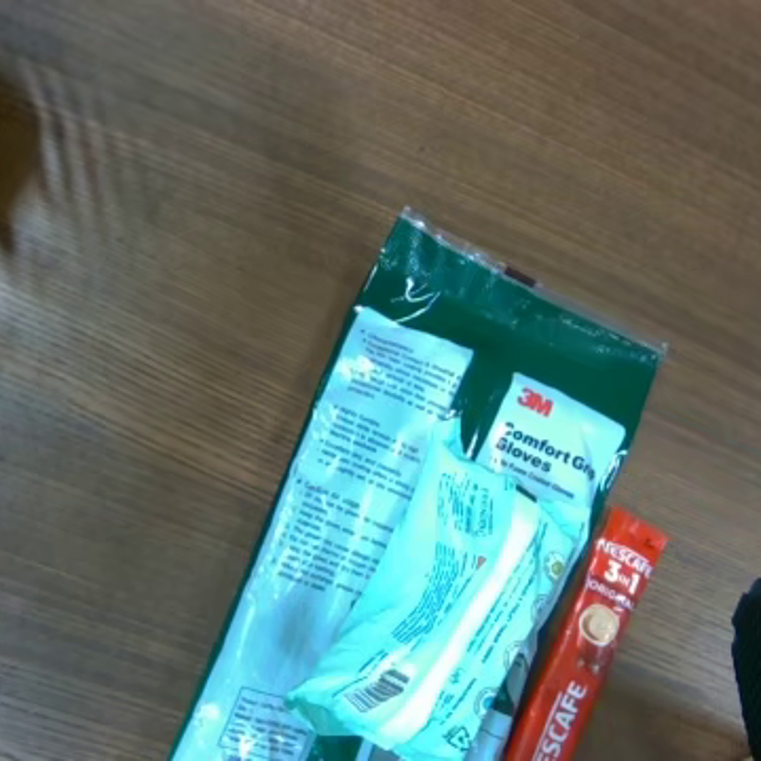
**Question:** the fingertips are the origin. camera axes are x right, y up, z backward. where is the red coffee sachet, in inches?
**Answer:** (3.6, -3.1, -7.8)

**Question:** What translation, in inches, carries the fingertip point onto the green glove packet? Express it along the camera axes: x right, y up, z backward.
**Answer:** (0.9, -0.5, -6.2)

